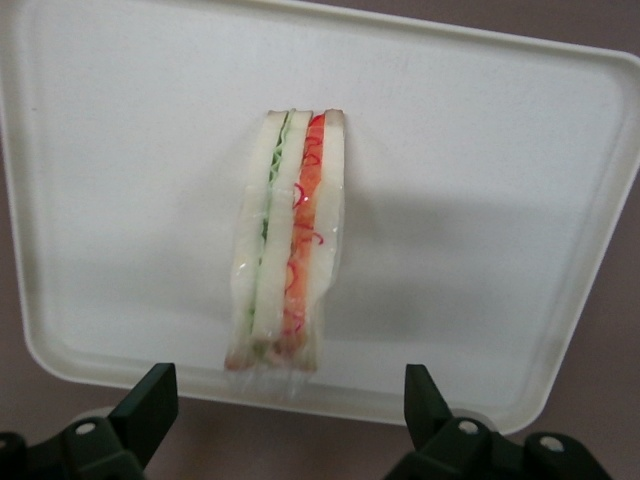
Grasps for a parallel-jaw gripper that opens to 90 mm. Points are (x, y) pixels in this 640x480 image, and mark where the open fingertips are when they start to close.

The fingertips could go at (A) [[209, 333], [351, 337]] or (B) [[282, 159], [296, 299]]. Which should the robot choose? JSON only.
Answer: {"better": "A", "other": "finger_hits_object"}

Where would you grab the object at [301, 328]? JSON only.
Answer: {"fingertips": [[217, 226], [362, 240]]}

